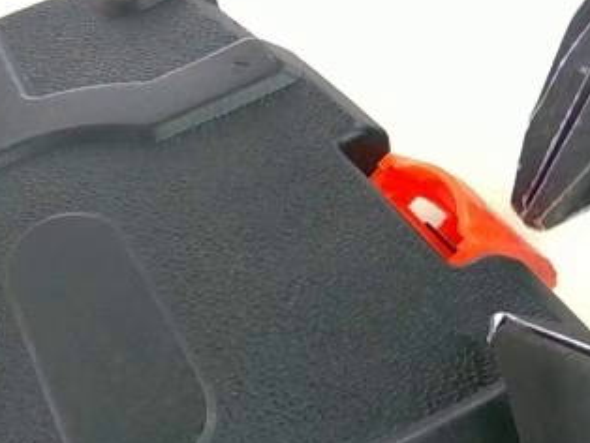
- What's the z-distance of the latch at pixel 438,211 from the camera?
- Roughly 13.6 cm.
- Ranking the spot at 359,282 and the spot at 93,85 by distance from the camera, which comes out farther?
- The spot at 93,85.
- distance from camera to the spot at 123,235?
- Roughly 13.4 cm.
